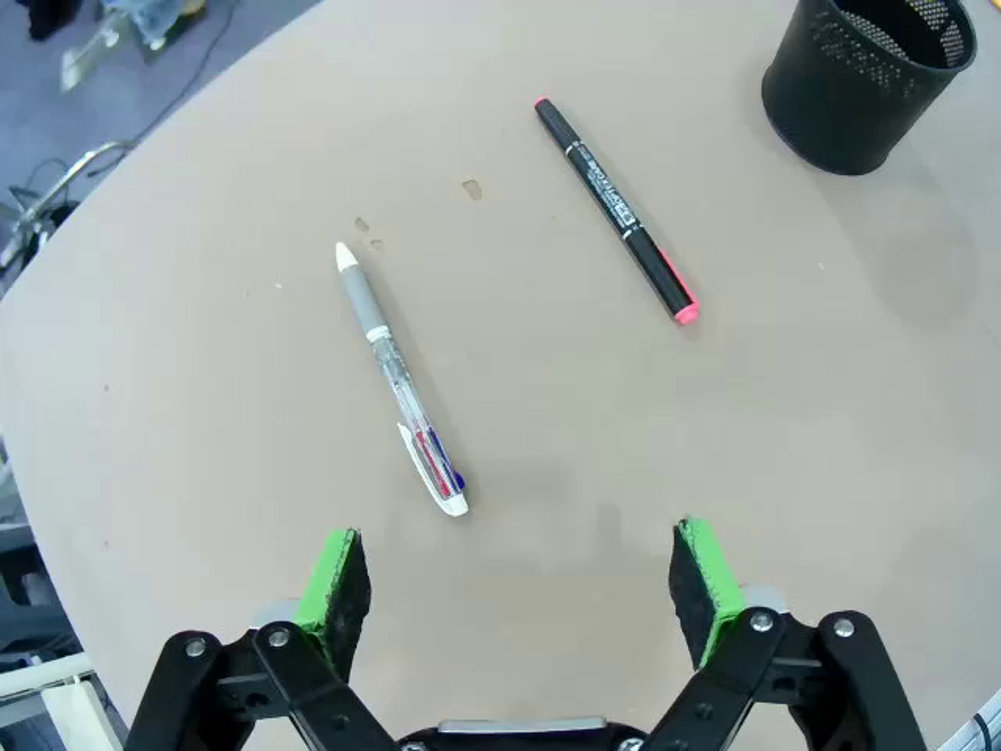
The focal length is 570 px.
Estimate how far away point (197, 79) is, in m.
1.398
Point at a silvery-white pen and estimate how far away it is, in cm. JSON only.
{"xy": [398, 382], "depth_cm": 25.4}
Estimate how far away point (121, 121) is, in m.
1.436
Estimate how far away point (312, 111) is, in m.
0.286
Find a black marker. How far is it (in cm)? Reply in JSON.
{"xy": [615, 208], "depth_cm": 24.8}
